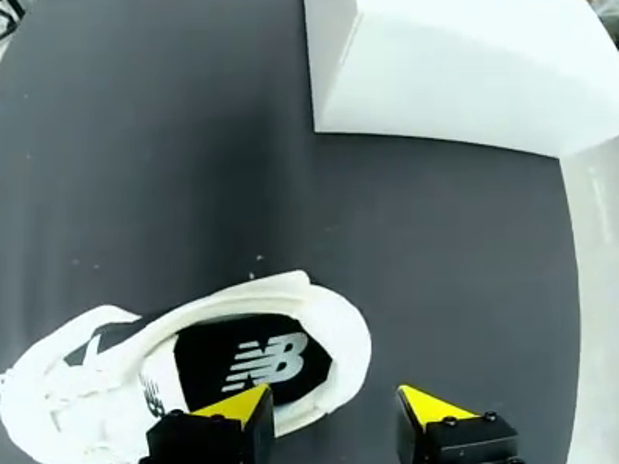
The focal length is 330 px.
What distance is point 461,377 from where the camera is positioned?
0.823ft

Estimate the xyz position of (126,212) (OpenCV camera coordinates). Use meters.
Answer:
(-0.146, -0.019, 0.237)

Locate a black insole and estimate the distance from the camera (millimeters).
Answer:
[253, 367], 192 millimeters

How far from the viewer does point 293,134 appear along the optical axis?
26.9cm

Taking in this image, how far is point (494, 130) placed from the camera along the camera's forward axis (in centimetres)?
26.4

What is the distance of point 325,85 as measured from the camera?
221 millimetres

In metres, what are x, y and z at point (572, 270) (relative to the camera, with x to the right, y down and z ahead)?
(0.304, 0.035, 0.295)

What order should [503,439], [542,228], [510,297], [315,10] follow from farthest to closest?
[542,228], [510,297], [315,10], [503,439]

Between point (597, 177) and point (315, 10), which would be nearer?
point (315, 10)

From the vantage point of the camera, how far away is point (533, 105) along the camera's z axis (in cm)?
20.7

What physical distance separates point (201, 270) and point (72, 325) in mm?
120

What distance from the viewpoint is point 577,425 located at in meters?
0.260

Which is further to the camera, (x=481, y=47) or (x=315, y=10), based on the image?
(x=315, y=10)

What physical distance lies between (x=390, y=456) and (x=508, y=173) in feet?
0.986

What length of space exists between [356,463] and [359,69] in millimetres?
292

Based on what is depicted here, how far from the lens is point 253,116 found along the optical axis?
0.267m

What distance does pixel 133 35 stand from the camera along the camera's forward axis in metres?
0.270

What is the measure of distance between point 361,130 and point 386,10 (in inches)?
5.48
